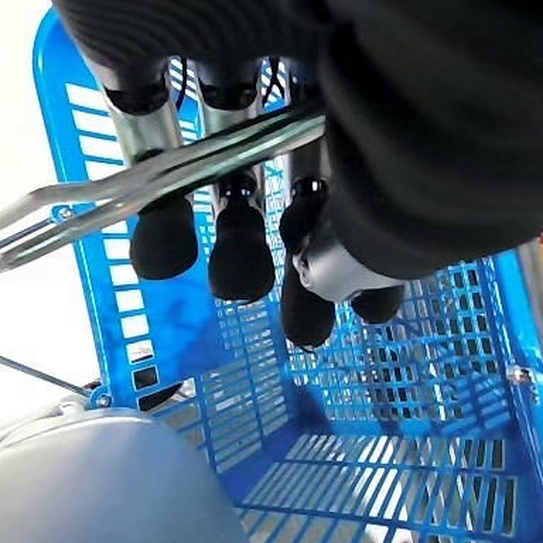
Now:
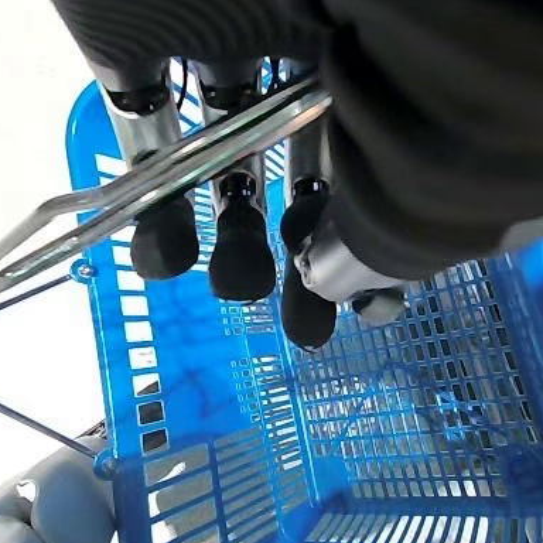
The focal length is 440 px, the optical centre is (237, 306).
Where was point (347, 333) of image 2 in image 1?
hidden
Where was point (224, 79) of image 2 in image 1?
on the gripper
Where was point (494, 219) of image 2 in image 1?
on the gripper
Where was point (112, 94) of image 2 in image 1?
on the gripper
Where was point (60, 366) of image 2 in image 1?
[41, 337]
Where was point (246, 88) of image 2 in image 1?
on the gripper
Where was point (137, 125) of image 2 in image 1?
on the gripper
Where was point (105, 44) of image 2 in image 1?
on the gripper
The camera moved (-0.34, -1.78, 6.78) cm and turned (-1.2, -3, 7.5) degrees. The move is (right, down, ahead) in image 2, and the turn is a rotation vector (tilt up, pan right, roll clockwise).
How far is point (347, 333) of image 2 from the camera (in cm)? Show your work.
Same point in image 1: hidden, so can't triangulate
Depth by eye ≈ 43.3 cm
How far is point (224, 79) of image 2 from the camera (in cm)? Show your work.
Same point in image 1: it moves with the camera, so can't triangulate
Depth by eye ≈ 10.9 cm
